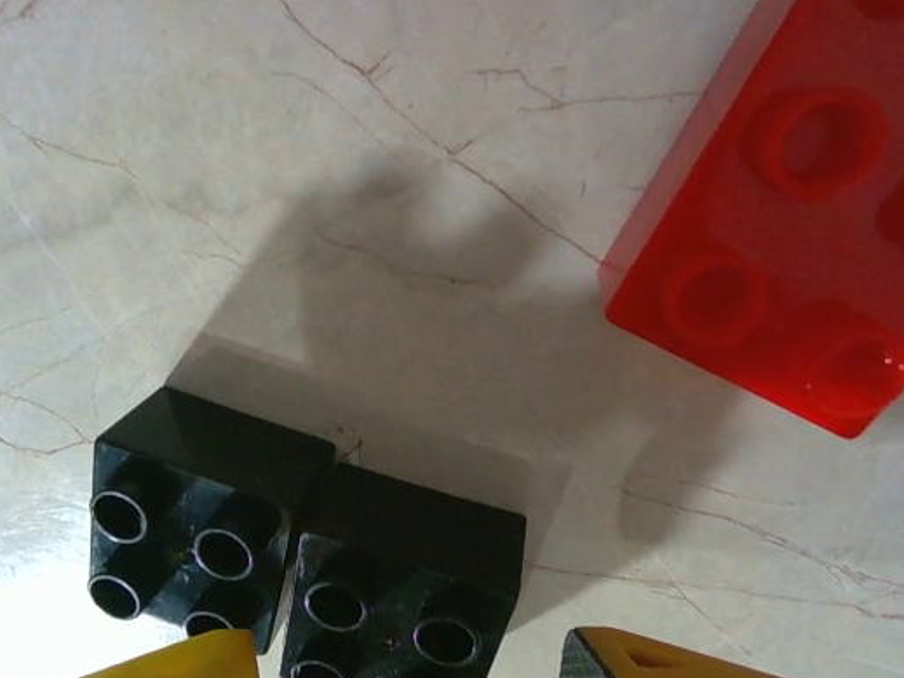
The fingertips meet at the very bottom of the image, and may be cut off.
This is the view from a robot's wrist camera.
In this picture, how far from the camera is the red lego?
66 mm
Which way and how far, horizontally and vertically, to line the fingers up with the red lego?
right: 36 mm, up: 57 mm
